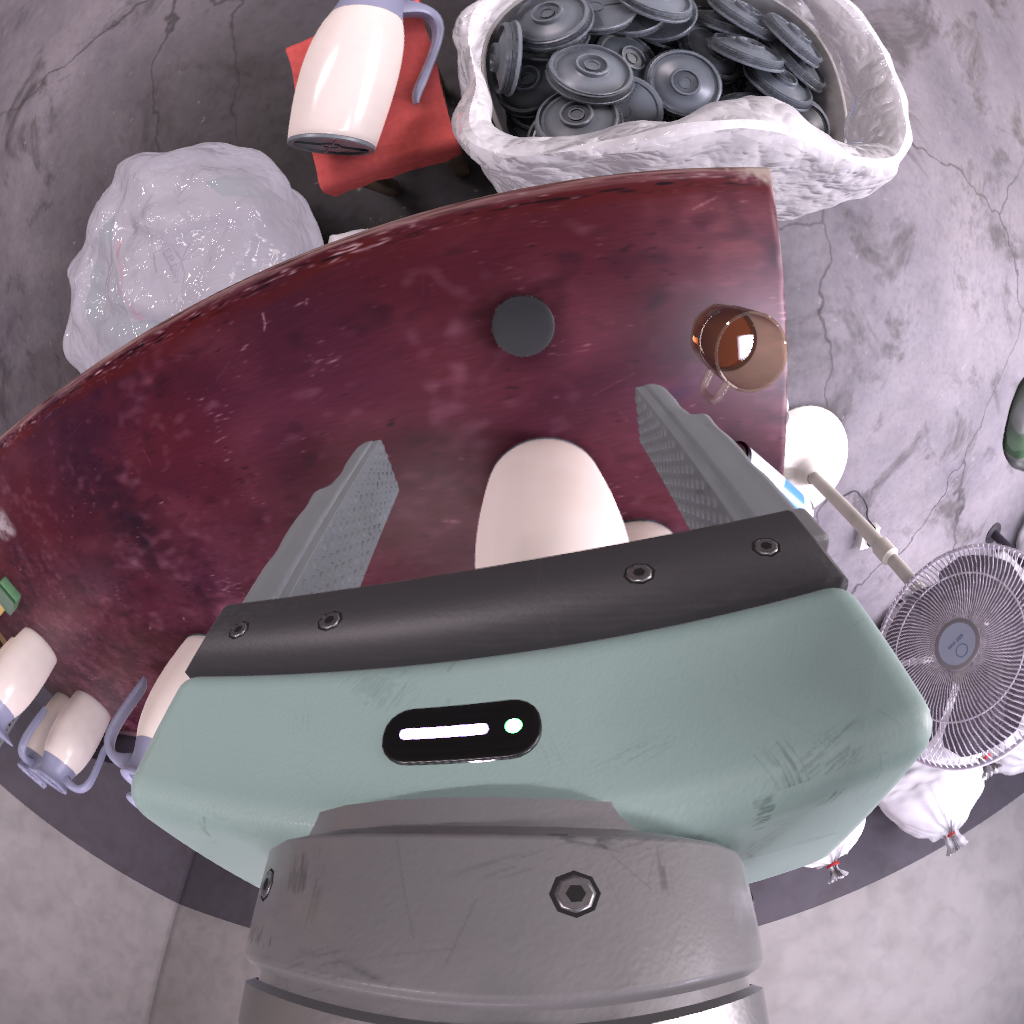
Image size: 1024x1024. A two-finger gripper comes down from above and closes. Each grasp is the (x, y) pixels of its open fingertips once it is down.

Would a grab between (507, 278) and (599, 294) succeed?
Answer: No

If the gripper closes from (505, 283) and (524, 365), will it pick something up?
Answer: Yes

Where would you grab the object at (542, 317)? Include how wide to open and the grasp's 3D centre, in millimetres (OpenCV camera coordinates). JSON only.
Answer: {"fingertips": [[481, 328], [563, 318]], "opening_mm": 79, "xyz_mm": [10, -180, 431]}

